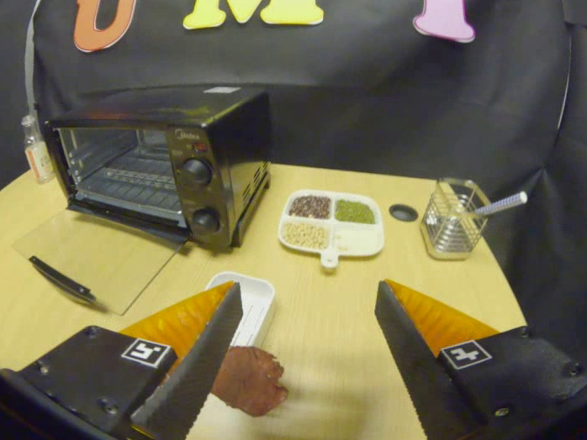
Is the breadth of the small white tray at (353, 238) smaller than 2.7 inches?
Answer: No
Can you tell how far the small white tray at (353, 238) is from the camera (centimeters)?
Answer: Depth: 37.9 centimeters.
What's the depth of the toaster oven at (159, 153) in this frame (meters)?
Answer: The camera is 0.523 meters from the toaster oven at (159, 153).
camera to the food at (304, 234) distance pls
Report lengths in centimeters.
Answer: It's about 38.0 centimeters away.
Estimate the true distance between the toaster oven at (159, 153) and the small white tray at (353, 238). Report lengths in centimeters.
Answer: I'd say 45.4 centimeters.
